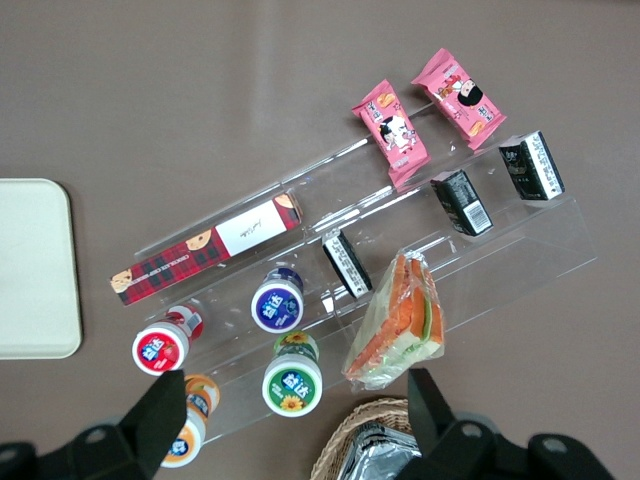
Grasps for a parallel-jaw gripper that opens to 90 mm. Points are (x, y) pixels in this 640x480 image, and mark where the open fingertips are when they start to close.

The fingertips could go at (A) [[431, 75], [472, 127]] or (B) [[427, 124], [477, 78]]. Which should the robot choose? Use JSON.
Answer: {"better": "B", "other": "too_narrow"}

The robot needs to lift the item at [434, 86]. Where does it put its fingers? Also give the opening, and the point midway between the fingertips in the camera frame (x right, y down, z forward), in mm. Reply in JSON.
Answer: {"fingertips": [[432, 128], [473, 77]], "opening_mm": 85, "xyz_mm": [172, -183, 511]}

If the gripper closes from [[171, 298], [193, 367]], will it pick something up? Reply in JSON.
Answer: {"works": true}

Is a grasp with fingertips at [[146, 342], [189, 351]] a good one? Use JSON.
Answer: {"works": false, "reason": "too_narrow"}

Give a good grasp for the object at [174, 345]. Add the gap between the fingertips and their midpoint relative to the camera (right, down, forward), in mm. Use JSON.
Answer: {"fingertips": [[144, 316], [193, 361]], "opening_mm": 75, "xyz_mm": [-175, 112, 434]}

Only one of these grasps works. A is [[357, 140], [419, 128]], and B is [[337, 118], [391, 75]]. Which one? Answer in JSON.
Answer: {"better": "A", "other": "off_balance"}

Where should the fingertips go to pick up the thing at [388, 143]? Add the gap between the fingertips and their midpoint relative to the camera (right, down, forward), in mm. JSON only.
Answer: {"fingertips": [[362, 150], [415, 119]], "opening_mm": 81, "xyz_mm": [86, -140, 511]}

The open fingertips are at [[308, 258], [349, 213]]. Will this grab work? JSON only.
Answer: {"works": true}

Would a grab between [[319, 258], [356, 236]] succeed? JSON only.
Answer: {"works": true}

